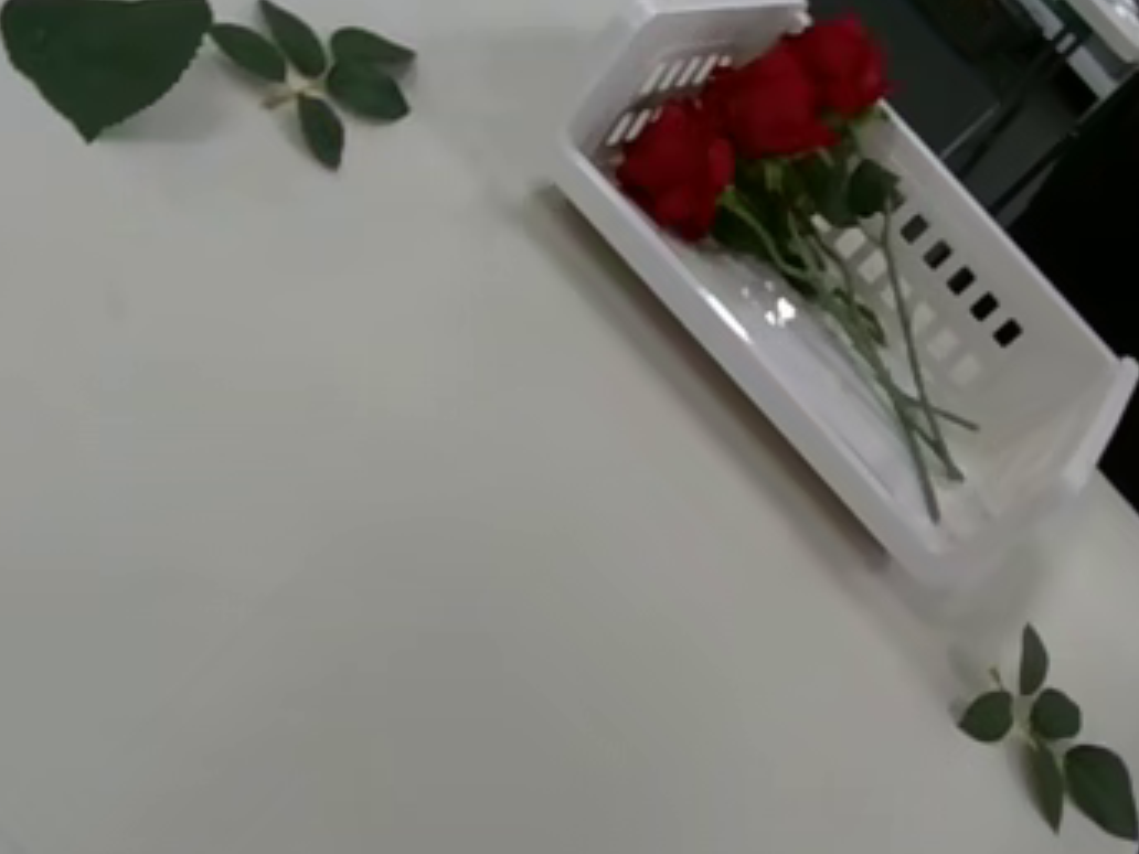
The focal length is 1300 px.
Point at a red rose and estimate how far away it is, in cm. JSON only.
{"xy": [680, 170], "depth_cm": 76.6}
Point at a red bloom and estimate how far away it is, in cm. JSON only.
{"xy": [773, 104], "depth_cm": 78.7}
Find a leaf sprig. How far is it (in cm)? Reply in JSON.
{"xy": [1047, 729], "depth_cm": 76.4}
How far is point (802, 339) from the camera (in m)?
0.85
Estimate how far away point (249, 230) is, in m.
0.58
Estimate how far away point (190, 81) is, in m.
0.62
